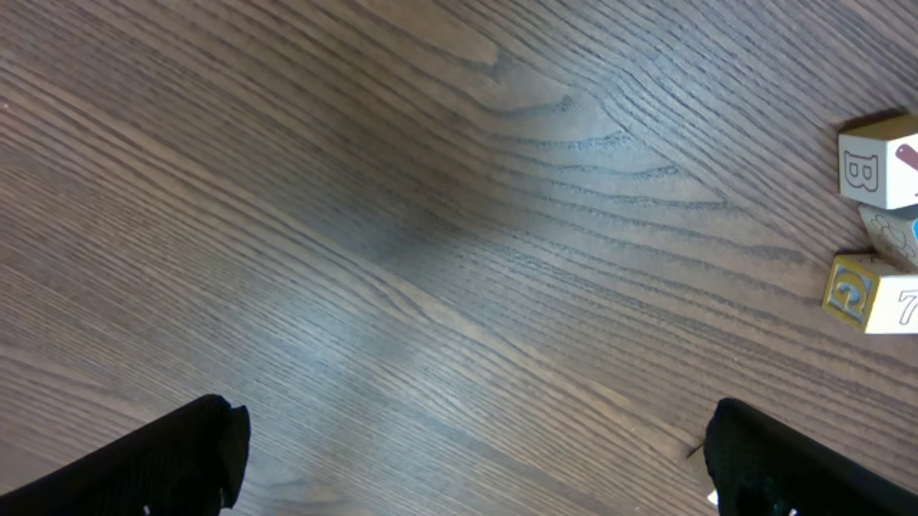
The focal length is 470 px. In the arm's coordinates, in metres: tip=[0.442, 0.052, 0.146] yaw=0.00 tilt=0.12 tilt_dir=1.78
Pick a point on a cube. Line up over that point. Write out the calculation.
Cube: at (878, 148)
Going straight down, the gripper lands at: (466, 225)
Error right in the picture ~ 0.172 m
Error up in the picture ~ 0.045 m
Picture right, in the arm's axes = (cos(yaw), sin(yaw)) = (cos(0.00), sin(0.00)) = (1.000, 0.000)
Picture up, in the arm's axes = (-sin(yaw), cos(yaw)) = (0.000, 1.000)
Move = error right * picture right + error up * picture up = 0.172 * (1.000, 0.000) + 0.045 * (0.000, 1.000) = (0.172, 0.045) m
Target = tip + move = (0.442, 0.052) + (0.172, 0.045) = (0.614, 0.097) m
Length of the move = sqrt(0.172**2 + 0.045**2) = 0.178 m
Lined up before moving (within 0.02 m)? 0.178 >= 0.02, so no
